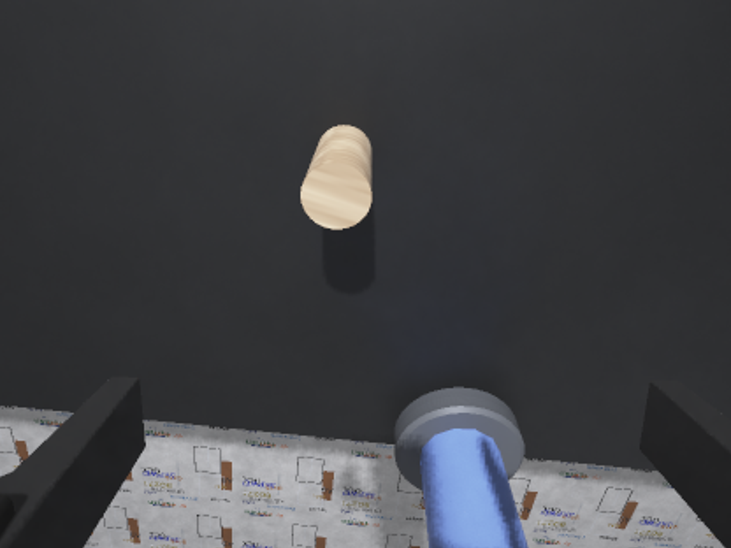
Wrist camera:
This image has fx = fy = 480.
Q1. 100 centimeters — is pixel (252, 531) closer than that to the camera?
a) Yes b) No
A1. b)

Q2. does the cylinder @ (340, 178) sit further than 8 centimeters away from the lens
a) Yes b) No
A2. a)

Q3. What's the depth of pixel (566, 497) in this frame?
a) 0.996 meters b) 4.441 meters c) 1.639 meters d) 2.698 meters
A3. c)

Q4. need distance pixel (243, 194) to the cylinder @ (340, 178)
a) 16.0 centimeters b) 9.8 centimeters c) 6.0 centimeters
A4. b)

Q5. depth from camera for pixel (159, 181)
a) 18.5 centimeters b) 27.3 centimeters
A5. b)

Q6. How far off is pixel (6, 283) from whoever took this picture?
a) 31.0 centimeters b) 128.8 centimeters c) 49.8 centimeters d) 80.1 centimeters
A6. a)

